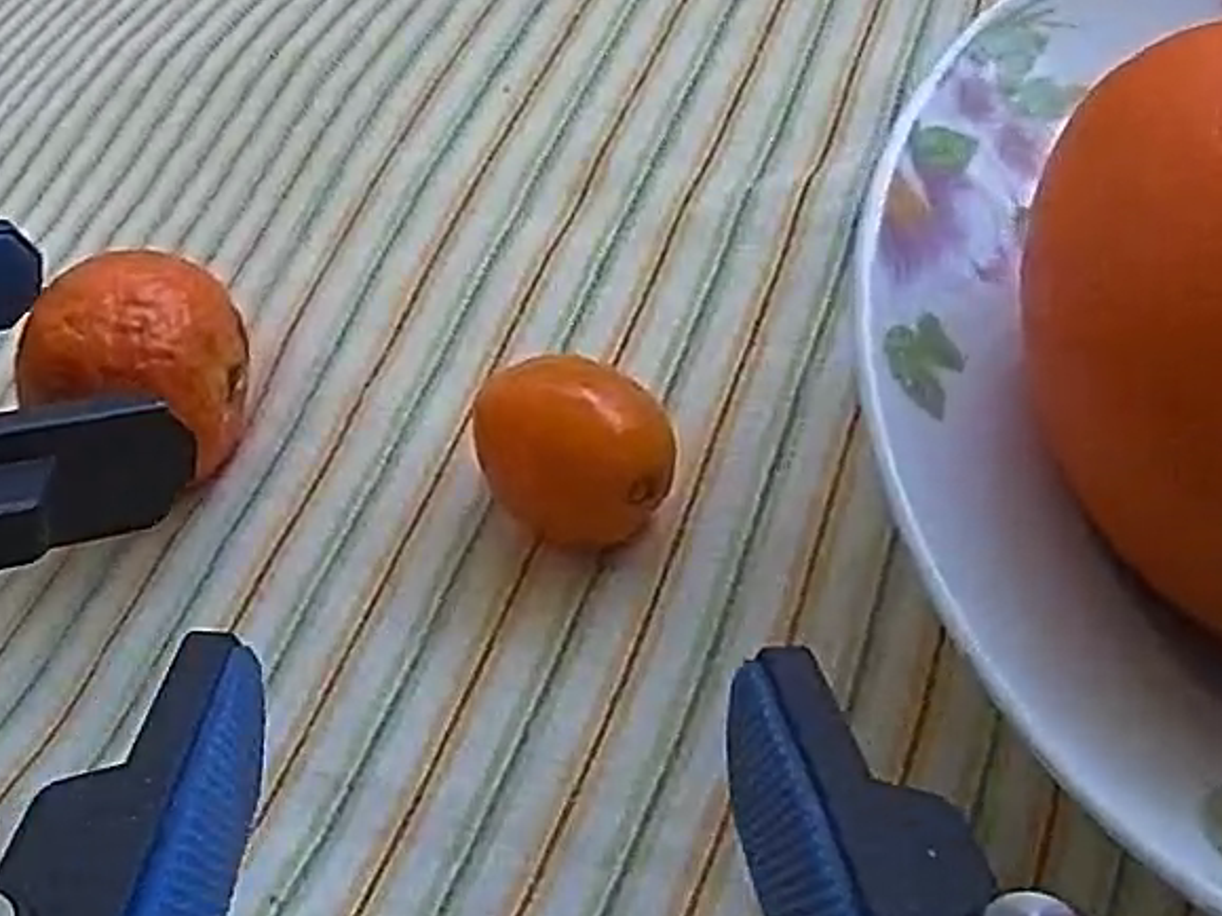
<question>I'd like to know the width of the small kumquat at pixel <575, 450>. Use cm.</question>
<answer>2.9 cm.</answer>
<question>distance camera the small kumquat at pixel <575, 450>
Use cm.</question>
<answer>16.7 cm.</answer>
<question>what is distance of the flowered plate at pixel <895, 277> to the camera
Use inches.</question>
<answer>6.0 in.</answer>
